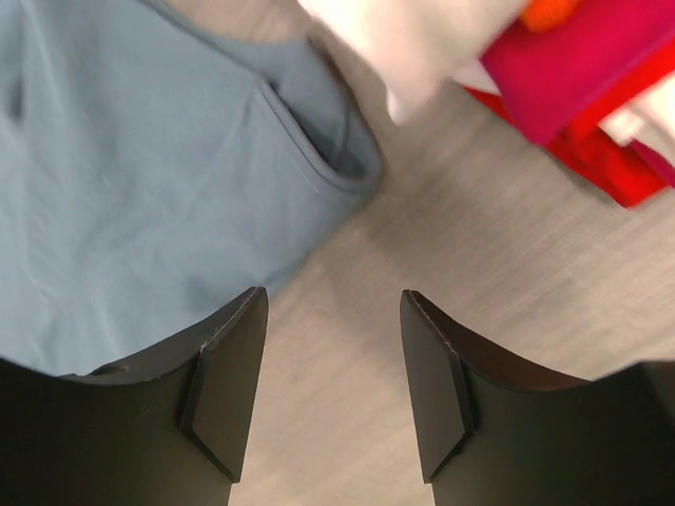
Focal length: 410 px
### I'd like the distance from the camera to the point at (582, 286).
About 6.0 inches from the camera.

### What's the distance between the point at (649, 342) and the point at (274, 86)?
~7.5 inches

### When you look at this photo, can you tell me which of the two, the point at (649, 342) or the point at (633, 120), is positioned farther away from the camera that took it?
Looks like the point at (649, 342).

### Are the camera and the point at (274, 86) separated by more than 10 inches? (yes/no)
No.

### How far is the point at (582, 286) away from the point at (633, 120)?
I get 2.8 inches.

